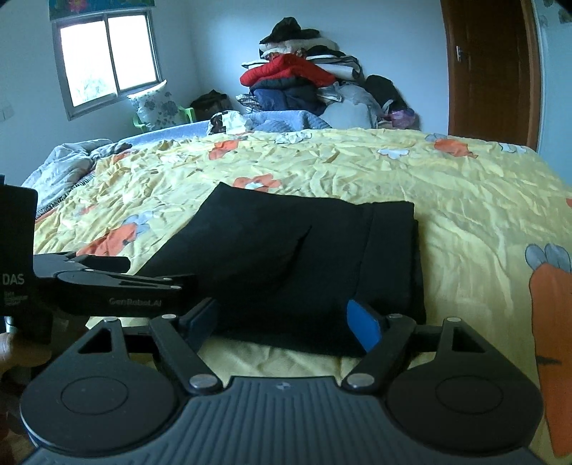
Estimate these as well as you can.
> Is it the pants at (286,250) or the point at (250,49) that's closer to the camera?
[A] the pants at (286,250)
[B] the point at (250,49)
A
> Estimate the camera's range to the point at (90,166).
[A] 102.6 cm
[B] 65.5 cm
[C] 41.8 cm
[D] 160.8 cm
A
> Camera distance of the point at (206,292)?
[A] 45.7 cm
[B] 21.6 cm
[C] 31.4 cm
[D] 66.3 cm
B
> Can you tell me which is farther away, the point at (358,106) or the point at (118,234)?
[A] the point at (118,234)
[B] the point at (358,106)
B
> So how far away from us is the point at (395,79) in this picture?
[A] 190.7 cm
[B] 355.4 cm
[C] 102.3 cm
A
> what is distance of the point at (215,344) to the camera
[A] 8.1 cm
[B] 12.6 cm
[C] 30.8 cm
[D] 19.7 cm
D
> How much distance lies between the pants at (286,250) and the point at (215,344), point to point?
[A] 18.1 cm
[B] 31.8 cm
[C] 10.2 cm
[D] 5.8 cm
C
